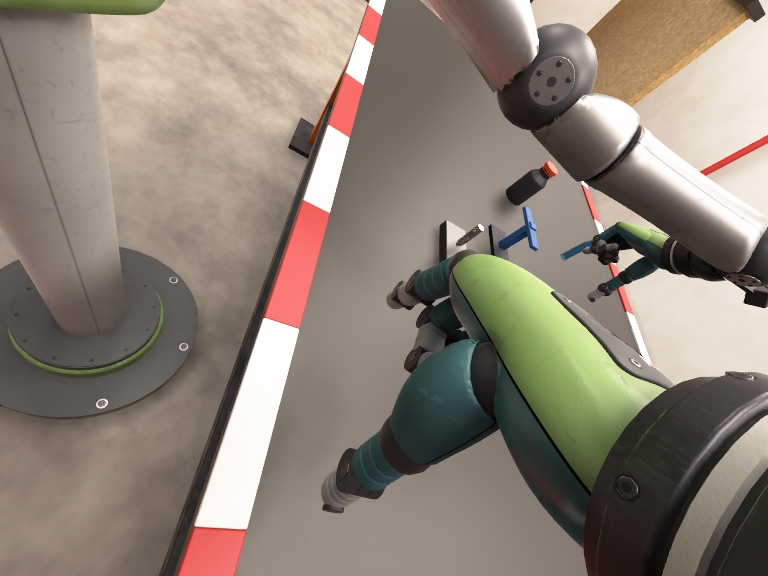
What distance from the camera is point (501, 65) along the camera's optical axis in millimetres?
320

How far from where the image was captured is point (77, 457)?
87.6 centimetres

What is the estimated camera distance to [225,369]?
1.159m

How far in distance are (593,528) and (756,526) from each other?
2.5 centimetres

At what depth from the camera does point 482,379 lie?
0.092m

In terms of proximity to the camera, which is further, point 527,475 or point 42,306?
point 42,306

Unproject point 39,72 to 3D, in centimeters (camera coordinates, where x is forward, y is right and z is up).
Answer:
(31.8, -33.6, 21.0)

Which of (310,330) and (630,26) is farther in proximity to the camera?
(630,26)

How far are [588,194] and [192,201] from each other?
1.741 metres

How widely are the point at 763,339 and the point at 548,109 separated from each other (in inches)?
150.59

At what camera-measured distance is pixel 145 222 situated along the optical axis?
1.219 metres

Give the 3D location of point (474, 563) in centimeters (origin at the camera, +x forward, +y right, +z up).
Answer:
(45.5, 12.6, -38.5)

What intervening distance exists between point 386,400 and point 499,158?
37.88 inches

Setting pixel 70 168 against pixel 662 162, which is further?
pixel 70 168

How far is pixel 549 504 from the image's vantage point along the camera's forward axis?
0.234 ft

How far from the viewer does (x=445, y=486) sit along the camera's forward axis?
481 mm

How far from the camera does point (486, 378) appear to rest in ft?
0.300

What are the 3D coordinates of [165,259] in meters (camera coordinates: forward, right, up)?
(1.203, -0.807, 0.105)

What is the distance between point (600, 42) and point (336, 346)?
4894 mm

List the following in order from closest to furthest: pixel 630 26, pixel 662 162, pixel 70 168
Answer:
pixel 662 162
pixel 70 168
pixel 630 26

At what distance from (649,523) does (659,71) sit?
4165mm

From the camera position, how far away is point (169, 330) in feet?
3.527

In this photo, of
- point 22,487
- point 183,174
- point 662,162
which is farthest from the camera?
point 183,174
